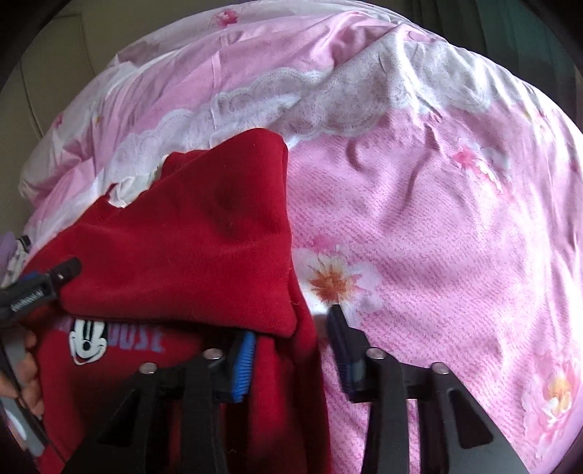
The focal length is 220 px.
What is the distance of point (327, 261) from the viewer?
0.135 metres

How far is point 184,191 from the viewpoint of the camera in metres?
0.162

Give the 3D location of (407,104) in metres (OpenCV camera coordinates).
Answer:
(0.107, -0.140, 0.161)

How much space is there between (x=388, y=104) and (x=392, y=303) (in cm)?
17.7

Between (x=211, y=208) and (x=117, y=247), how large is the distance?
101mm

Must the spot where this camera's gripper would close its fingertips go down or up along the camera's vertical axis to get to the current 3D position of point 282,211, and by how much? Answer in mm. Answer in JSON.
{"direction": "up", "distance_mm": 61}

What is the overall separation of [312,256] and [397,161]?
0.108m

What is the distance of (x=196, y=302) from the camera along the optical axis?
107 mm

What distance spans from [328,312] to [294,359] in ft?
0.100

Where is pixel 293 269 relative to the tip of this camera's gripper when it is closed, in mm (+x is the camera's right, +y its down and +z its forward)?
(-2, -26, 1)

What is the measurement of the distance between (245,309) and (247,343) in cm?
1.7

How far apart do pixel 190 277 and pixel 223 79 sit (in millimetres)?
271

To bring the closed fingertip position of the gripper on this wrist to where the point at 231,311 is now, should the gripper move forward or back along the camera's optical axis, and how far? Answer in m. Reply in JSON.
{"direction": "back", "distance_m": 0.027}

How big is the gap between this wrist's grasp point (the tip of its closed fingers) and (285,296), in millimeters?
19

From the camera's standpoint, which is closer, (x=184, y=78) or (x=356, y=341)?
(x=356, y=341)

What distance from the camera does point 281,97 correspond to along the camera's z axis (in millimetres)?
216

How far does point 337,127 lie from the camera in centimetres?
18.8

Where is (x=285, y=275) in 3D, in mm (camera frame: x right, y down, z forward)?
(-5, 13, 124)

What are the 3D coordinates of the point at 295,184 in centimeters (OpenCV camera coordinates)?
(0.0, -5.3, 17.2)

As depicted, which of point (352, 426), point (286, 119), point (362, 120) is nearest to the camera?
point (352, 426)

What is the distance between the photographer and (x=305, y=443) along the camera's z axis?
84mm

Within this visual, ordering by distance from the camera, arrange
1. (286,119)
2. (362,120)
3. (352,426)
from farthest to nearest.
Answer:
(286,119) > (362,120) > (352,426)

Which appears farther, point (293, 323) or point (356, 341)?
point (293, 323)

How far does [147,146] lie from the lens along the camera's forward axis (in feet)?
0.802

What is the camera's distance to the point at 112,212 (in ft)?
0.649

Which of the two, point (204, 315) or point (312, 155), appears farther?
point (312, 155)

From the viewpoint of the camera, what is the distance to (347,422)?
8.3 cm
